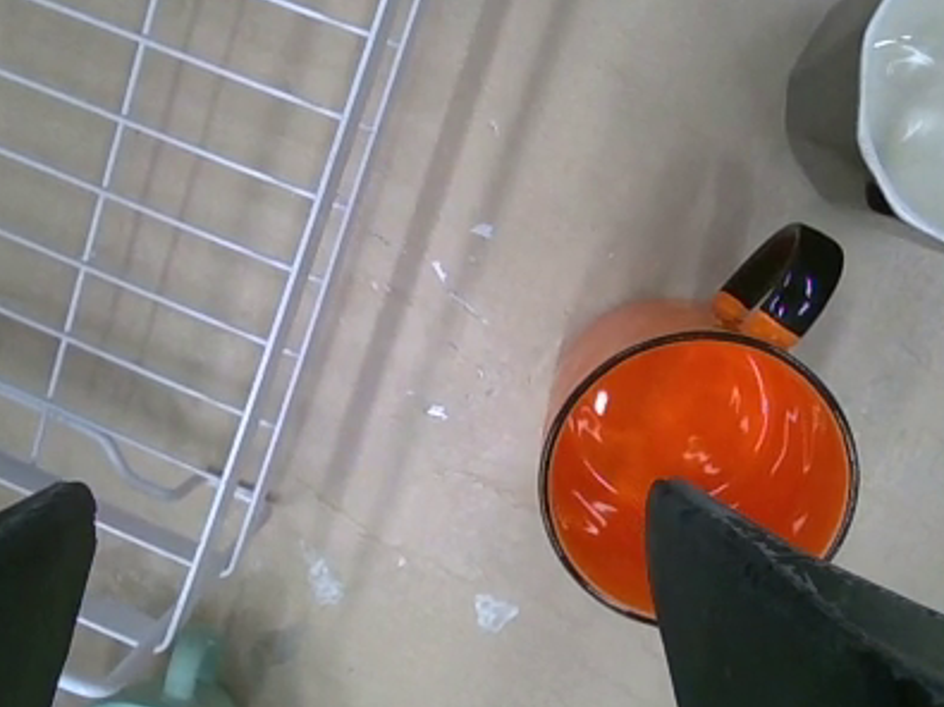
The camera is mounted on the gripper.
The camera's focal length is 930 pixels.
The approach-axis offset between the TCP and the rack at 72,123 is 22.4 centimetres.
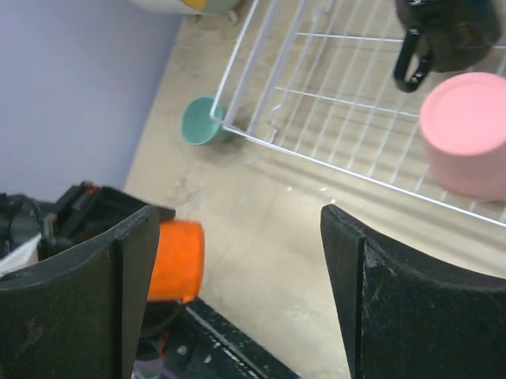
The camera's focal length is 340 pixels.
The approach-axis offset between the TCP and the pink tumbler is 8.3 centimetres.
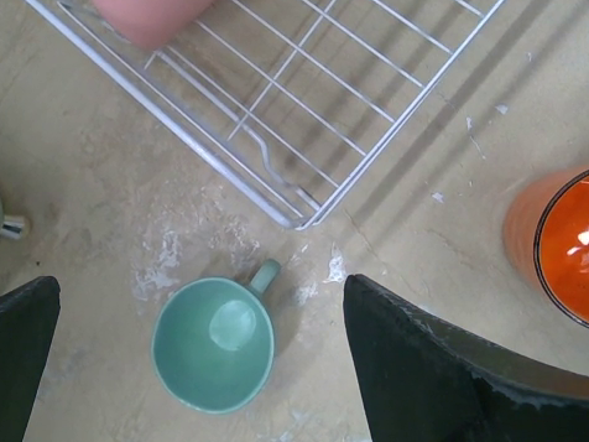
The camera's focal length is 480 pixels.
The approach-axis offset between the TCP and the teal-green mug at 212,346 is 9.3 centimetres.
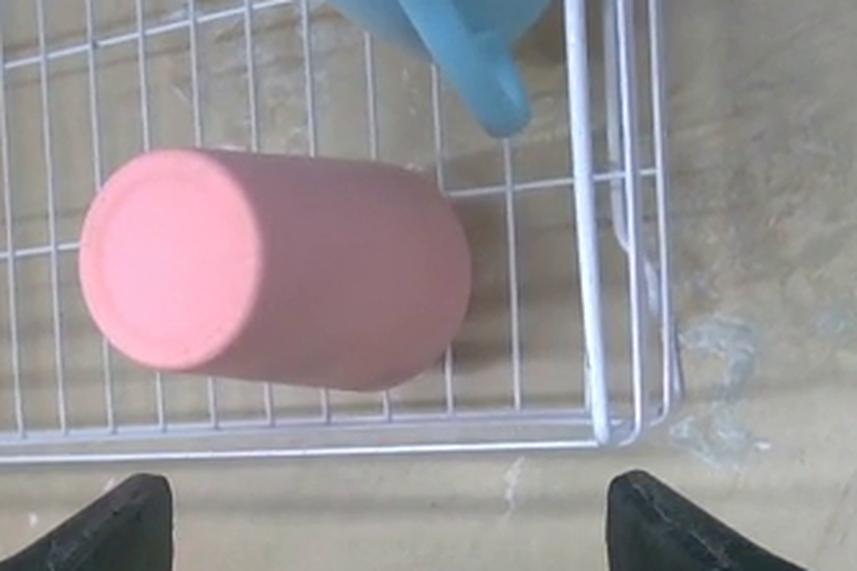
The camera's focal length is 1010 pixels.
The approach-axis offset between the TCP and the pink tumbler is 11.7 centimetres.
